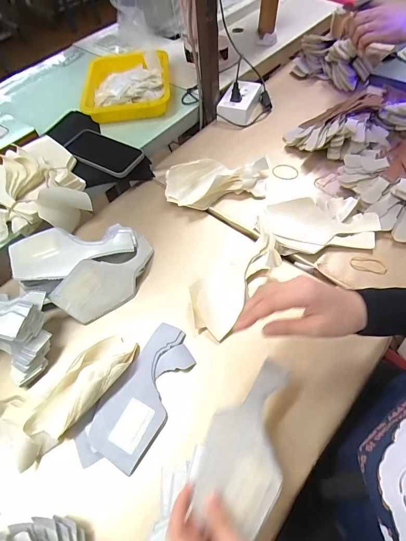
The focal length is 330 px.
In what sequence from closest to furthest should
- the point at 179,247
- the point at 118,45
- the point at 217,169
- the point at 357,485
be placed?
1. the point at 357,485
2. the point at 179,247
3. the point at 217,169
4. the point at 118,45

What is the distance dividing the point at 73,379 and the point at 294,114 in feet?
2.271

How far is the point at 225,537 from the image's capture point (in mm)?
276

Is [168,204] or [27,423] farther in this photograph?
[168,204]

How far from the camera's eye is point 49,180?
1.889ft

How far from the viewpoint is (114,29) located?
1066 mm

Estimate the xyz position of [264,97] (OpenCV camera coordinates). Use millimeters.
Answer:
(147, -412, 775)

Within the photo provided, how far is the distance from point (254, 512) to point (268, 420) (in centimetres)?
11.4

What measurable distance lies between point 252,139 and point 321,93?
0.235 meters

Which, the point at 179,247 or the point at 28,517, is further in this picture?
the point at 179,247

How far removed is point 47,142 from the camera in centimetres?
63.0

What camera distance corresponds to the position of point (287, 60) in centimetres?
87.6

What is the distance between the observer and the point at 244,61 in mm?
810

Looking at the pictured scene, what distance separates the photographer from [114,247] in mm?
501

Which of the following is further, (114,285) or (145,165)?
(145,165)

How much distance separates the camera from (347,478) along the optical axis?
14.43 inches

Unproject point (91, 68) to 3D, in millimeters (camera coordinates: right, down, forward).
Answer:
(-276, -500, 805)

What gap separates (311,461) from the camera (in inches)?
15.02

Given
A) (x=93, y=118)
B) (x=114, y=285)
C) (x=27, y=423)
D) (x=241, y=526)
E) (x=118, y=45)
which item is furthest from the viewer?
(x=118, y=45)

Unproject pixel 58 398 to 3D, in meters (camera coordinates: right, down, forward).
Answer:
(-0.185, 0.164, 0.417)

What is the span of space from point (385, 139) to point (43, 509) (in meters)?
0.815

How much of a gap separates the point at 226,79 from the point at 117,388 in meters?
0.749

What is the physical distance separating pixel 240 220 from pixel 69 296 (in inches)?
12.29
